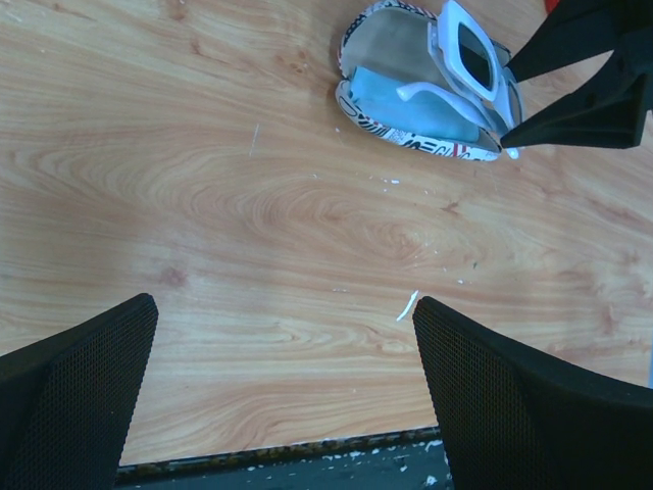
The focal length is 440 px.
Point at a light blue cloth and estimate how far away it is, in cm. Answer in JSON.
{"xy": [424, 116], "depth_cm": 31.5}
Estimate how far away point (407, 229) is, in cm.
37.4
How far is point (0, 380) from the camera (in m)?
0.07
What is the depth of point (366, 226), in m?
0.35
